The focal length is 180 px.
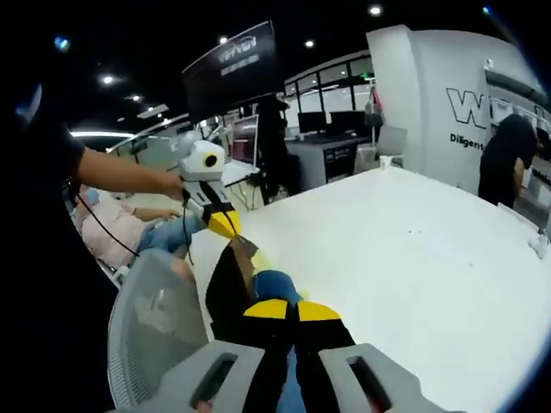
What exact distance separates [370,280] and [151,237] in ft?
3.430

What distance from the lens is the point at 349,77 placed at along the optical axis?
2.834 metres

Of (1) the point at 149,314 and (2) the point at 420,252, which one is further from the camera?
(2) the point at 420,252

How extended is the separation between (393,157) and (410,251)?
1.818 m

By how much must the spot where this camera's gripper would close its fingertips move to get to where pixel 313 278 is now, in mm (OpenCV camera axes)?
(51, 86, 262)

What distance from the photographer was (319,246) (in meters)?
0.483

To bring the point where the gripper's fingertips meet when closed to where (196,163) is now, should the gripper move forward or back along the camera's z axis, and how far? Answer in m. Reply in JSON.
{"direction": "forward", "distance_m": 0.135}

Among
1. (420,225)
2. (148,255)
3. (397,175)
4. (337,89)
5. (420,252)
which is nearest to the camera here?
(148,255)

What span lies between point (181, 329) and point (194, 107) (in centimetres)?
93.2

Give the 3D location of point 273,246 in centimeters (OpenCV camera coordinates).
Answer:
(-3.6, 8.8, 51.2)

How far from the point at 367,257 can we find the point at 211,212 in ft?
1.197

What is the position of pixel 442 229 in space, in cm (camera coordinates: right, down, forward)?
(50.5, 4.5, 42.8)

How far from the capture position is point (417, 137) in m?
1.771

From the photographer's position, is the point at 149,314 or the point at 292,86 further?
the point at 292,86

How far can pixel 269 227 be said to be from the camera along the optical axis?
60.3cm

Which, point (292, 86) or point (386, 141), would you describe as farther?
point (292, 86)

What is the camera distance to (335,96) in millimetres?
3427

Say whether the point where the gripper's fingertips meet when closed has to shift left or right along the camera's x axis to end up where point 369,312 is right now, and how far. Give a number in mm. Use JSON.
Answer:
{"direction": "right", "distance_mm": 146}

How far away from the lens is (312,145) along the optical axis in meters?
2.223

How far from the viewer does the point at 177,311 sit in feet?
0.957

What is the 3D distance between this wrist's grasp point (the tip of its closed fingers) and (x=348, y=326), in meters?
0.226

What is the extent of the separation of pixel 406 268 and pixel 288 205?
495 millimetres

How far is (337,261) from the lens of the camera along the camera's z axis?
420 mm

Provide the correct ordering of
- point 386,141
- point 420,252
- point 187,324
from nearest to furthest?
point 187,324 → point 420,252 → point 386,141

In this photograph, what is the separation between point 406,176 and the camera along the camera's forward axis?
83.3 cm

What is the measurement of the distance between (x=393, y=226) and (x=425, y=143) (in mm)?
2269

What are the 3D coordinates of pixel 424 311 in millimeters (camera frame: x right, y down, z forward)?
(273, 190, 242)
